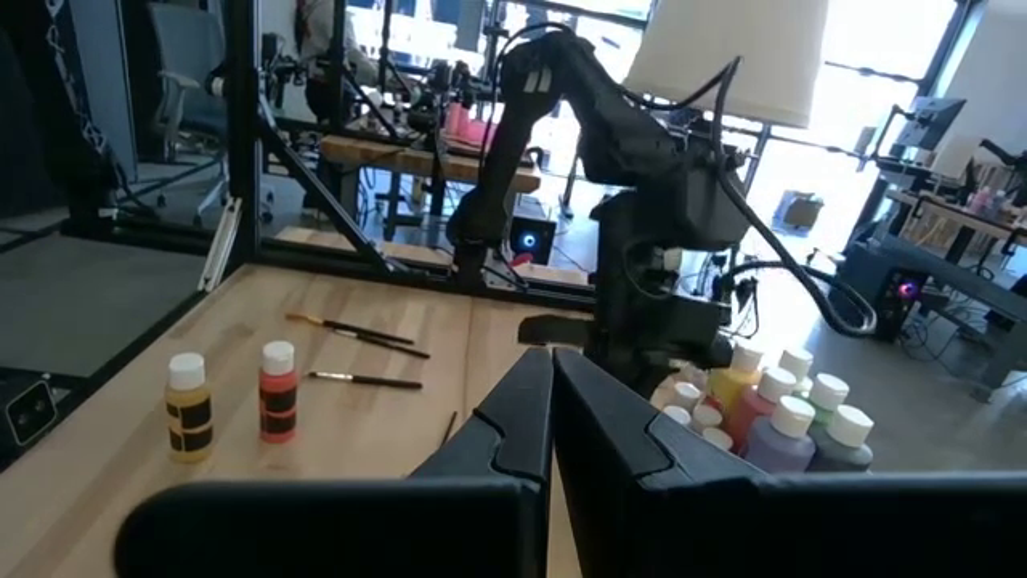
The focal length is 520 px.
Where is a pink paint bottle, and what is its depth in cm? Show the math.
Pixel: (758, 402)
Edge pixels: (731, 436), (784, 372)
Size in pixels = √((784 - 731)² + (436 - 372)²) = 83 px
Physical size ≈ 7.6 cm
Distance = focal length · physical size / size in pixels = 520 · 7.6 / 83 = 47.6 cm
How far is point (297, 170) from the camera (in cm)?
78.1
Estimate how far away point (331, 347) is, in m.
0.66
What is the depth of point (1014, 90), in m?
3.45
